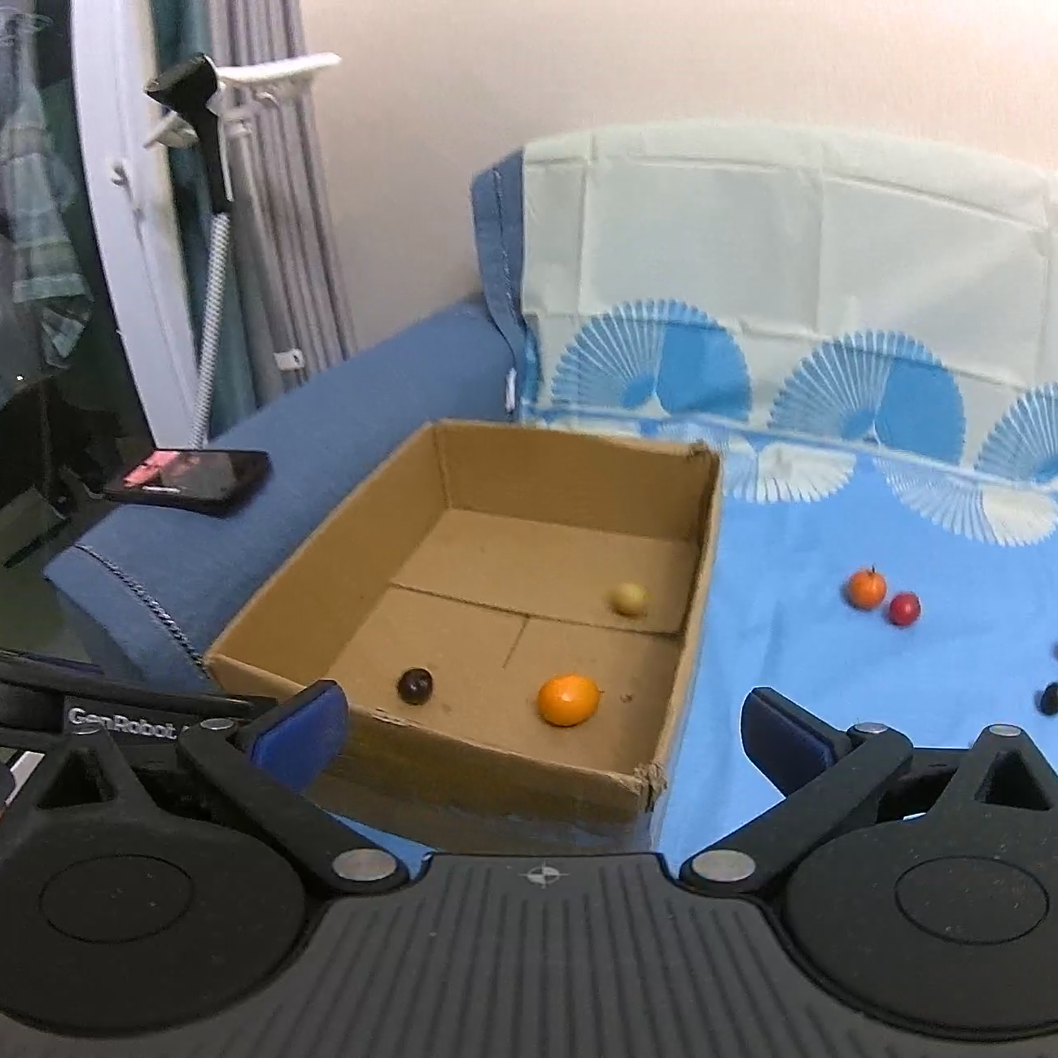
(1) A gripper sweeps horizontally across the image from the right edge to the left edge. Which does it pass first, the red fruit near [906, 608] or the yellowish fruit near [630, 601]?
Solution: The red fruit
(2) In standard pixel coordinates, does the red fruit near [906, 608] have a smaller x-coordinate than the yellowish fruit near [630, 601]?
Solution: No
